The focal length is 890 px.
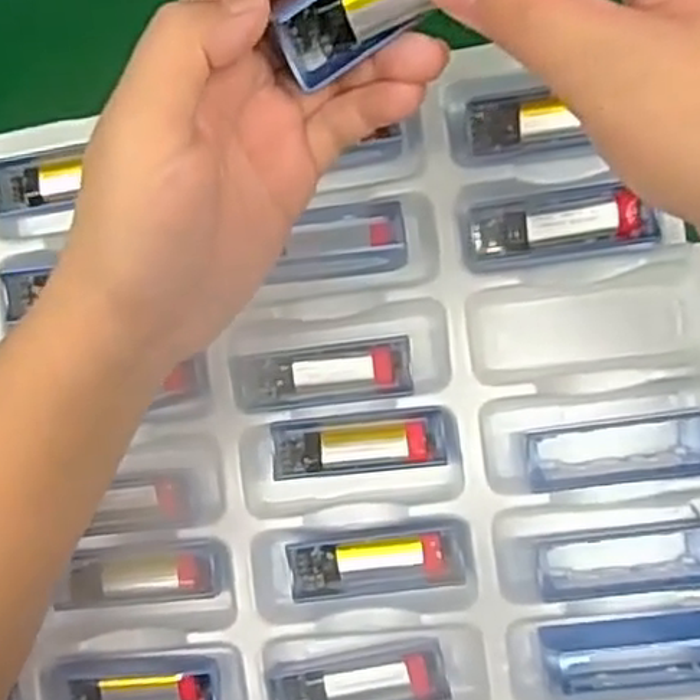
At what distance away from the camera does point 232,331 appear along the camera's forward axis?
419 millimetres

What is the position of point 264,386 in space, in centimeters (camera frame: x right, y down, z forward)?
(-4.1, 1.8, 42.2)

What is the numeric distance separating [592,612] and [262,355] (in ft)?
0.621

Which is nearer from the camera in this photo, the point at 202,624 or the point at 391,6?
the point at 391,6

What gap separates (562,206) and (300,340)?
5.15 inches

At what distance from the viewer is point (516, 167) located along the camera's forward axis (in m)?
0.426

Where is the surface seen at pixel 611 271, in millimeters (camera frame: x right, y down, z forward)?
(114, -33, 419)

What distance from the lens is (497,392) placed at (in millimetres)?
414

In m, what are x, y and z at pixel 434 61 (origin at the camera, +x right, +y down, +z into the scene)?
(0.025, -0.090, 0.298)

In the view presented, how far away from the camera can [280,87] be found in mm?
313

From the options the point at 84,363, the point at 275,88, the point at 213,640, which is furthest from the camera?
the point at 213,640

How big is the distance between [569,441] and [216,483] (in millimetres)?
165

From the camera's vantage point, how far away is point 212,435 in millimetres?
419

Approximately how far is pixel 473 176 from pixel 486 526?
0.158m

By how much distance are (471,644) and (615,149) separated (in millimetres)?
243

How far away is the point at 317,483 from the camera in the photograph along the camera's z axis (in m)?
0.433

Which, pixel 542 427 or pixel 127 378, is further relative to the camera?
pixel 542 427

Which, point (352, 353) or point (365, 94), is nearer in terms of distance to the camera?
point (365, 94)

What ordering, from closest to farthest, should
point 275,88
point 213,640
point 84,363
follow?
point 84,363, point 275,88, point 213,640

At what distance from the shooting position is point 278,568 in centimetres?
42.4

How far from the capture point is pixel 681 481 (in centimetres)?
40.5

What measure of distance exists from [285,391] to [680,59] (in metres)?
0.222

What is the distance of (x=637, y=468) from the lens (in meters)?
0.408
